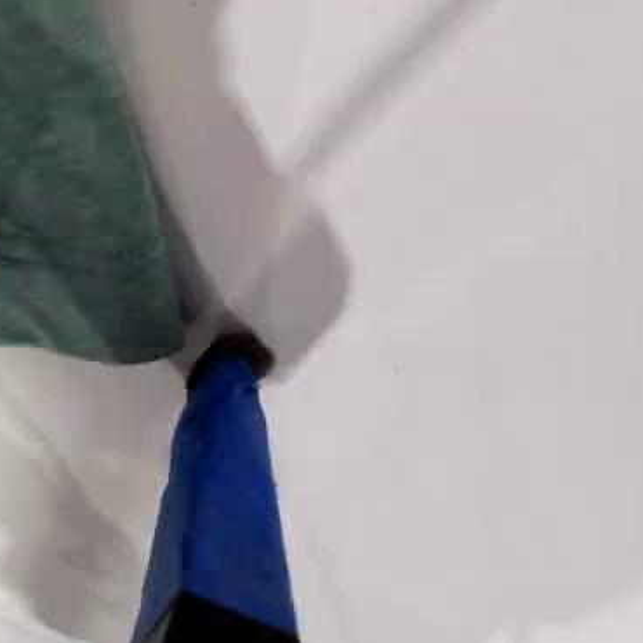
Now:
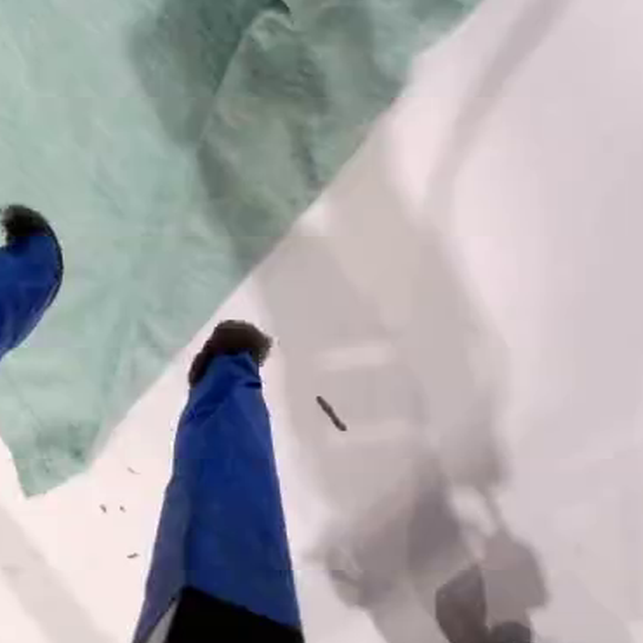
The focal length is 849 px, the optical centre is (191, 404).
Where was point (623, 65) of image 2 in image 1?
out of view
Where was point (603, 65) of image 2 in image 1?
out of view
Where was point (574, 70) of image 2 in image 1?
out of view
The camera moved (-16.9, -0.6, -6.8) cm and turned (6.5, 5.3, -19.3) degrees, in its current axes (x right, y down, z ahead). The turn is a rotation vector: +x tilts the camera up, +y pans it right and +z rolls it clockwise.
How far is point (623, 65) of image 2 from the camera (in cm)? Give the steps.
In image 1: out of view, so can't triangulate
Depth ≈ 21.1 cm
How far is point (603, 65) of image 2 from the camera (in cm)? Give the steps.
In image 1: out of view, so can't triangulate
Depth ≈ 21.3 cm
